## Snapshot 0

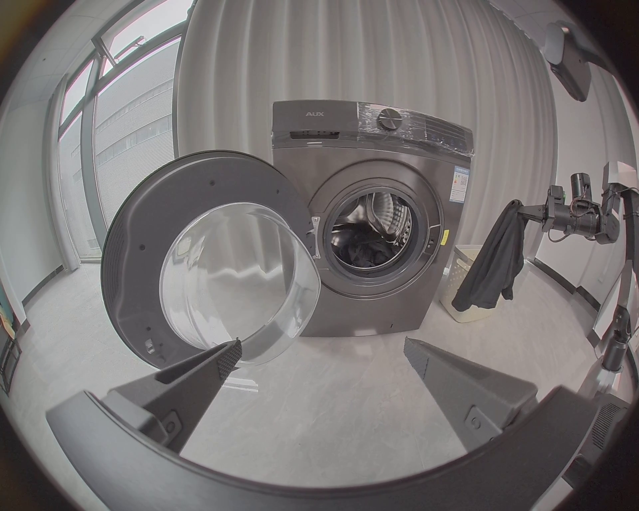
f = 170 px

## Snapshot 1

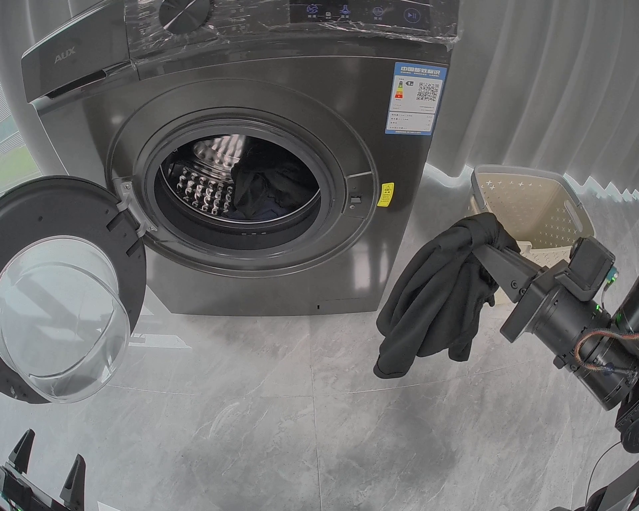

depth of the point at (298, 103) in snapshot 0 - 332 mm
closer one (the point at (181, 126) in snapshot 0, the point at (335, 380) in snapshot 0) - the point at (335, 380) in snapshot 0
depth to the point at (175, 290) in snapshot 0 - 199 mm
